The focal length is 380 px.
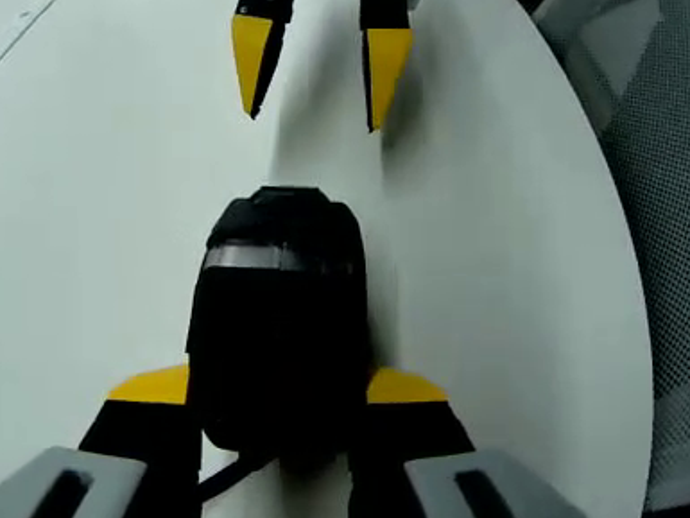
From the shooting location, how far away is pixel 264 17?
0.470ft

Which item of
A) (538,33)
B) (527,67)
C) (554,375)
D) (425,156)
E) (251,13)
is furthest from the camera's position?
(538,33)

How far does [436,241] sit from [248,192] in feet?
0.335

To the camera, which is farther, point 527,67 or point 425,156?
point 527,67

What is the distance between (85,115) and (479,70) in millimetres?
299

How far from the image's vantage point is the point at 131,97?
0.219 meters

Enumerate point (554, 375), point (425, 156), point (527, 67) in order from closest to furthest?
point (554, 375) < point (425, 156) < point (527, 67)

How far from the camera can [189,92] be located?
0.223 metres

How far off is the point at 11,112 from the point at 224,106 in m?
0.205

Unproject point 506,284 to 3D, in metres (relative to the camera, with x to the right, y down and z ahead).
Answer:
(0.084, 0.015, 0.185)

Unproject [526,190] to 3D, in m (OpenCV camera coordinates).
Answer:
(0.111, -0.037, 0.210)

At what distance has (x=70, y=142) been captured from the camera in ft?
0.656

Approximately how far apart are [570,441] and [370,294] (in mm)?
135

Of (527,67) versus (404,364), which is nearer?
(404,364)

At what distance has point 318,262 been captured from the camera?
0.091 metres

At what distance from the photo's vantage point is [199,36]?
0.251 m

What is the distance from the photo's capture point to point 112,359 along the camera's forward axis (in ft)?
0.498

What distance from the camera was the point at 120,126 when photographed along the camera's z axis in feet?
0.683

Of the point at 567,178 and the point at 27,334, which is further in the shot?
the point at 567,178

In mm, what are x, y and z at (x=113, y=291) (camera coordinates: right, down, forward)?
(-114, 20, 165)

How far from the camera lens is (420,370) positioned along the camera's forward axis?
165 millimetres

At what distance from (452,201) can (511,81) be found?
135 mm

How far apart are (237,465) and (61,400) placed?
0.093m
